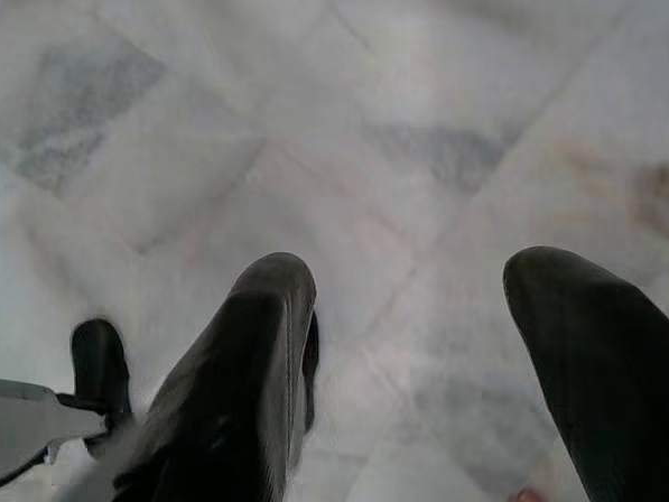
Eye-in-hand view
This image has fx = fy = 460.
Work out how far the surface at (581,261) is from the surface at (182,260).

~626 millimeters.

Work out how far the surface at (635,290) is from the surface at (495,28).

~658 millimeters.

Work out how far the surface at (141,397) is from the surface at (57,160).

~361 millimeters.

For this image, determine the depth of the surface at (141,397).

~668 millimeters.

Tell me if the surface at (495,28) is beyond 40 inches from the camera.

Nope.

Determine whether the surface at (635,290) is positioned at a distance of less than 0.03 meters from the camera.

Nope.

